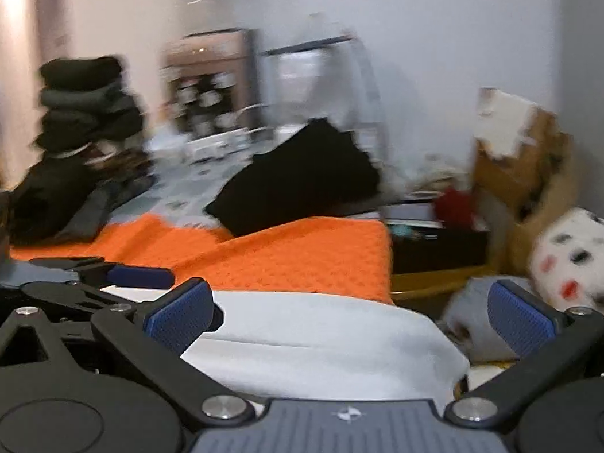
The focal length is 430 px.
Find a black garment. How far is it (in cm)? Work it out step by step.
Pixel: (317, 171)
Edge pixels: (227, 230), (358, 148)
Size in pixels = sqrt((358 - 227)^2 + (230 - 148)^2) = 155 px
Physical size: about 28.5 cm
Depth = focal length * physical size / size in pixels = 430 * 28.5 / 155 = 79.1 cm
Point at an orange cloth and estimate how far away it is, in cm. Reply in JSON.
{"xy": [313, 255], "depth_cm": 68.9}
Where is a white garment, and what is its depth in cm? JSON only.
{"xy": [288, 345], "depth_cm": 45.8}
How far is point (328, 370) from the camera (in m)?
0.427
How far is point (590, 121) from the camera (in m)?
1.199
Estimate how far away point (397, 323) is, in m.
0.513
